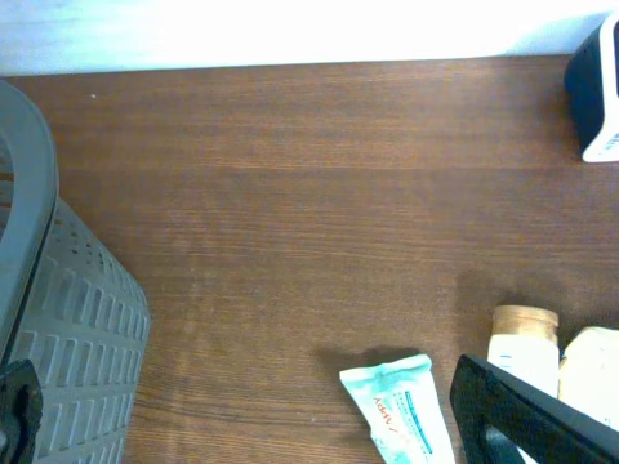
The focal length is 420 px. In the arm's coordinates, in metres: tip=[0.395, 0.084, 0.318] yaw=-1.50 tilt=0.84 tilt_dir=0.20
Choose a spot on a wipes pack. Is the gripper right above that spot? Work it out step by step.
Wipes pack: at (392, 391)
Where the gripper would land: (295, 392)
Error right in the image ≈ 0.084 m
Error up in the image ≈ 0.002 m
Image right, in the arm's axes = (cos(yaw), sin(yaw)) = (cos(-1.50), sin(-1.50)) = (0.071, -0.997)
Image up, in the arm's axes = (-sin(yaw), cos(yaw)) = (0.997, 0.071)
Move = error right × image right + error up × image up = 0.084 × (0.071, -0.997) + 0.002 × (0.997, 0.071) = (0.008, -0.084) m
New position = tip + move = (0.395, 0.084) + (0.008, -0.084) = (0.403, 0.000) m
Distance to move = √(0.008² + (-0.084)²) = 0.084 m
Lined up (within 0.02 m)? 0.084 ≥ 0.02, so no
